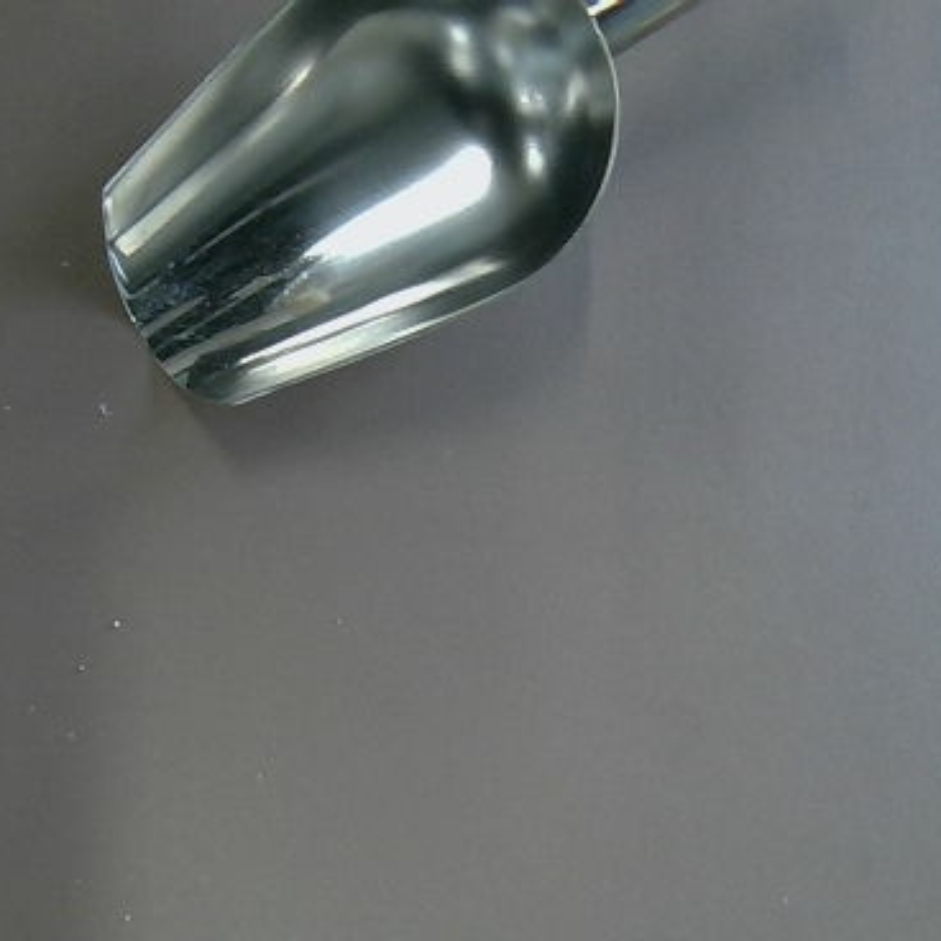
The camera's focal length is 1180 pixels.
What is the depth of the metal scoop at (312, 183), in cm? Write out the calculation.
Actual size ≈ 14.6 cm
Endpoints: (110, 265), (613, 64)
Apparent size = √((613 − 110)² + (265 − 64)²) = 542 px
Distance from the camera = focal length × actual size ÷ apparent size = 1180 × 14.6 ÷ 542 = 31.8 cm
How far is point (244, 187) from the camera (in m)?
0.320
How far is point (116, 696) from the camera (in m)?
0.348
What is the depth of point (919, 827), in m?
0.365
